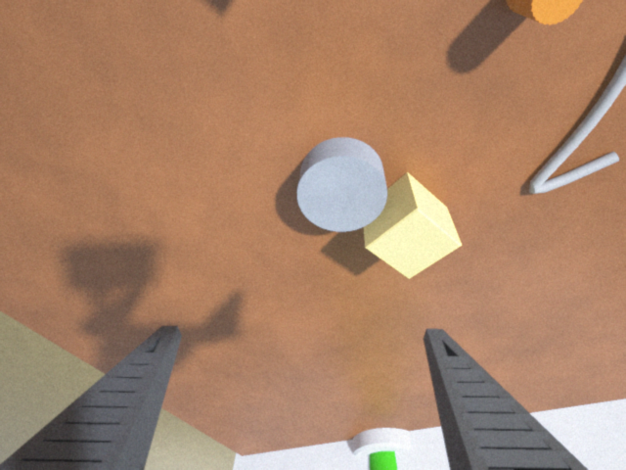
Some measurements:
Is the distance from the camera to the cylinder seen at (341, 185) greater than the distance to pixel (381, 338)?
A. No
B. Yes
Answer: A.
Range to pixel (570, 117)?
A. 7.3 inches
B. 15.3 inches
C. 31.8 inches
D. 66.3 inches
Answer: A.
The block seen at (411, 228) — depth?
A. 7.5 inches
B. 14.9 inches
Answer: A.
